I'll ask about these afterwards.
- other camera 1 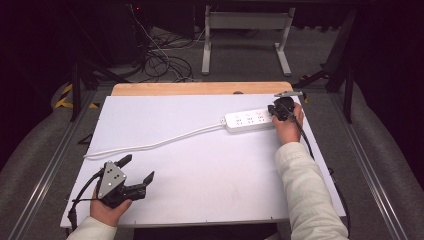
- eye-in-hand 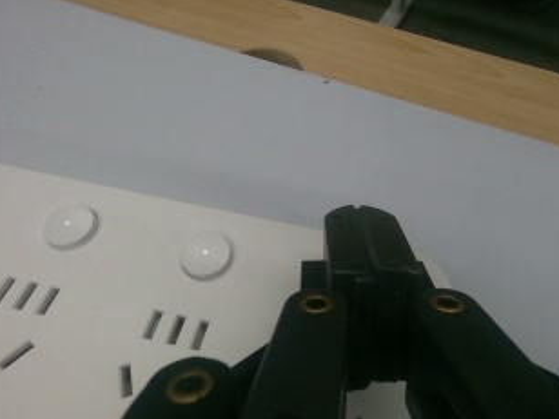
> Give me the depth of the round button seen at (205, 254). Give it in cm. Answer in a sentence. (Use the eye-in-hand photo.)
I'd say 10.7cm.
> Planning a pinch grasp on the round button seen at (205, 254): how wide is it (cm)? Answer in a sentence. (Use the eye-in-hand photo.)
I'd estimate 1.4cm.
